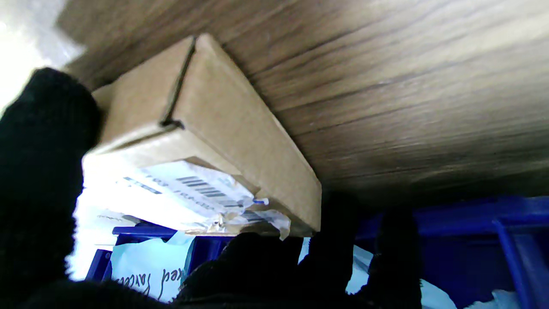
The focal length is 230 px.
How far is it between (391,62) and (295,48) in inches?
1.11

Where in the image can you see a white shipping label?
[188, 193]

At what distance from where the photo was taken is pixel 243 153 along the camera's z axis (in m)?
0.07

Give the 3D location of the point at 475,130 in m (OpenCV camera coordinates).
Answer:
(0.080, -0.010, 0.088)

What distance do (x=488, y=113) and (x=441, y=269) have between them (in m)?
0.10

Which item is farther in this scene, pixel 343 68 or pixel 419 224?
pixel 419 224

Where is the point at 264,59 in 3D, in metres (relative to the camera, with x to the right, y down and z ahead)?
(0.000, -0.030, 0.072)

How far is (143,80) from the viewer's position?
0.07 m

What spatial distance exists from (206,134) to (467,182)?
139mm

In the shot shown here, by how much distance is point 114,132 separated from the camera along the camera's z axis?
2.42 inches

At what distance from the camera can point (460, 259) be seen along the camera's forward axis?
126mm

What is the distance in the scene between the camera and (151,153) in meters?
0.06

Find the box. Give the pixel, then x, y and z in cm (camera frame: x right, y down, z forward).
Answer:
(222, 124), at (-1.1, -0.9, 6.2)

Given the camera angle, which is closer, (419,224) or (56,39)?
(56,39)

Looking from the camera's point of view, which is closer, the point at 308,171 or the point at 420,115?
the point at 420,115

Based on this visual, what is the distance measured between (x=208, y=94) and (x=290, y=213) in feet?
0.19

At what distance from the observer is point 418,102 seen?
0.08 meters

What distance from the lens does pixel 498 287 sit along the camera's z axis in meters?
0.11

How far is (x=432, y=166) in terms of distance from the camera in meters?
0.11
